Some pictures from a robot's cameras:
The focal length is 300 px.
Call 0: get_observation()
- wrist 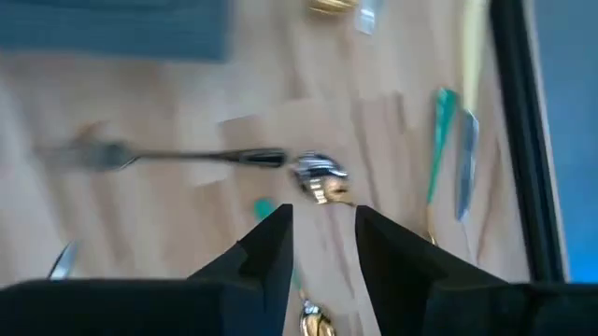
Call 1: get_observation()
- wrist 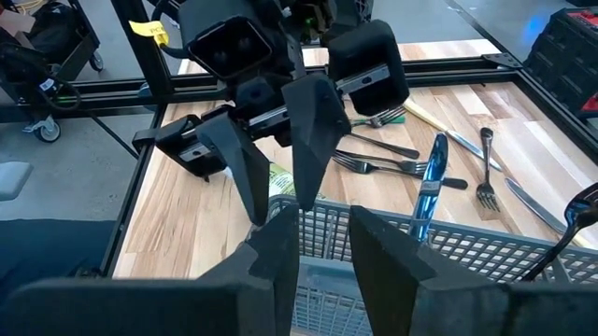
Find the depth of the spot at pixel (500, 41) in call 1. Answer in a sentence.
That's 224.4 centimetres.
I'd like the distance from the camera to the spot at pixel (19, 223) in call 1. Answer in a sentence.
I'd say 54.6 centimetres.
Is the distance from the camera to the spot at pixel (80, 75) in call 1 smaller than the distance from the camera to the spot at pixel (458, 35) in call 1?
yep
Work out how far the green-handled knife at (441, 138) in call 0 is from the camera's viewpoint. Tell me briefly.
28.9 centimetres from the camera.
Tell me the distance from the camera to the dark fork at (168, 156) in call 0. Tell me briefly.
28.3 centimetres.
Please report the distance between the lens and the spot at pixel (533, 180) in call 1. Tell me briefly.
Roughly 46.2 centimetres.
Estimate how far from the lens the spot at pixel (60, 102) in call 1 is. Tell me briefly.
Maybe 58.9 centimetres.
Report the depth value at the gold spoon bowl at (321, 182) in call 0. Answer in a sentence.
That's 28.4 centimetres.
